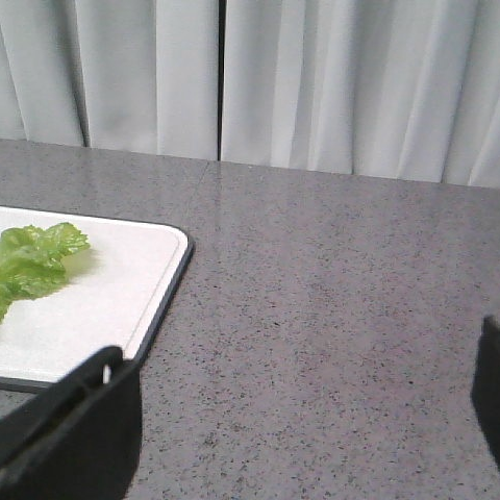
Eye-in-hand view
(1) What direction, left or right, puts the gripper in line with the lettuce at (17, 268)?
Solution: My answer: left.
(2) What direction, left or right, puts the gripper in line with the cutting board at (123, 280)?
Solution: My answer: left.
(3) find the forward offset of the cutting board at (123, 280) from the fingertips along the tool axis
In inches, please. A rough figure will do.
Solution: 14 inches along the approach axis.
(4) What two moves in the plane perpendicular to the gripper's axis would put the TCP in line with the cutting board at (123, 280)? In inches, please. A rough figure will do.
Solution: The gripper should go 7 inches to the left and 5 inches down.
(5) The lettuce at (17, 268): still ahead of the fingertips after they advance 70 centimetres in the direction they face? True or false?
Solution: False
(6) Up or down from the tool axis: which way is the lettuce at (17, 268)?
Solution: For pointing at the lettuce at (17, 268), the required vertical shift in gripper coordinates is down.
